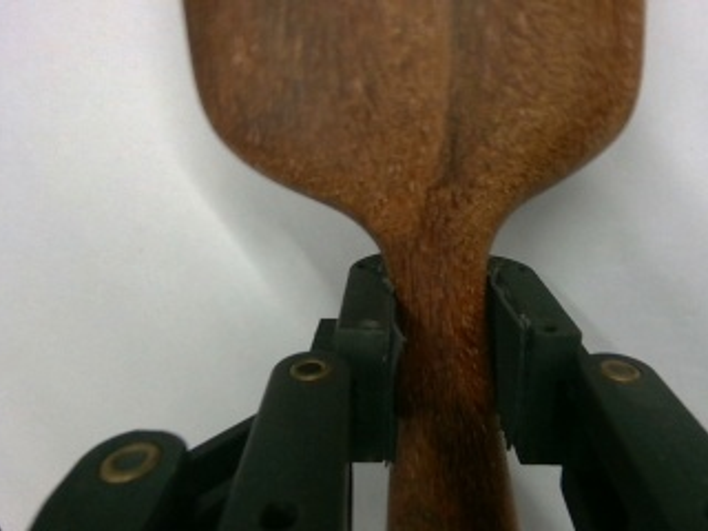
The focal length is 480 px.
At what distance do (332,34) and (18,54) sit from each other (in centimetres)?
9.9

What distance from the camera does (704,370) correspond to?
102 millimetres

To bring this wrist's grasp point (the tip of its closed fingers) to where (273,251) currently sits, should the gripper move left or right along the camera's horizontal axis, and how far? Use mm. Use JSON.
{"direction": "left", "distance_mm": 38}

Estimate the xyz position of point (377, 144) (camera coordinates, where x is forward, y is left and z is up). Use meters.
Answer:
(0.080, -0.004, 0.020)

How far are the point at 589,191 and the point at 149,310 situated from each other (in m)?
0.11

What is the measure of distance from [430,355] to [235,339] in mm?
54

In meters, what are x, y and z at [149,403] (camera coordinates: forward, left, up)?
(0.120, 0.049, -0.033)

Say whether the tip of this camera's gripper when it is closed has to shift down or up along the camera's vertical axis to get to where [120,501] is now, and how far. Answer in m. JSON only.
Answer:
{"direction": "down", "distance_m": 0.017}

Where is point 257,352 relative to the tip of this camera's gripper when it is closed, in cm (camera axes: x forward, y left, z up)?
(0.6, 4.2, -1.3)

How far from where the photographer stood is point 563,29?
0.07m

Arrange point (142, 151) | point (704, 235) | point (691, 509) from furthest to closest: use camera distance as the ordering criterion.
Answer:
point (142, 151)
point (704, 235)
point (691, 509)

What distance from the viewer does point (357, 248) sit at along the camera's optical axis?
108 millimetres

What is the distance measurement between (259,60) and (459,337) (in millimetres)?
58

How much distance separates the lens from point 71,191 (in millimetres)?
127

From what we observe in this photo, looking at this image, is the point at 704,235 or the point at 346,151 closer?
the point at 346,151

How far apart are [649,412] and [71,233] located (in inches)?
5.13

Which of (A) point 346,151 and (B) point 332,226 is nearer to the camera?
(A) point 346,151

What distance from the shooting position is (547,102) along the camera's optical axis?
0.07 metres

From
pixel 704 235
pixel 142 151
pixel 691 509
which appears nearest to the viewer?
pixel 691 509

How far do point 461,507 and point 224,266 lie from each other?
7.5cm

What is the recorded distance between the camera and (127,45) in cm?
12.7

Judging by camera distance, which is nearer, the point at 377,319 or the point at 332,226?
the point at 377,319

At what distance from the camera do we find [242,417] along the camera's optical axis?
4.59 inches

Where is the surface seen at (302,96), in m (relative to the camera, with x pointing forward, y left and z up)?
(0.081, 0.008, 0.028)

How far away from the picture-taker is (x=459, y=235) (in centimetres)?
8.1

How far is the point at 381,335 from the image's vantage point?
0.07 metres

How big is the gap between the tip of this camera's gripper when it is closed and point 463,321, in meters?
0.03
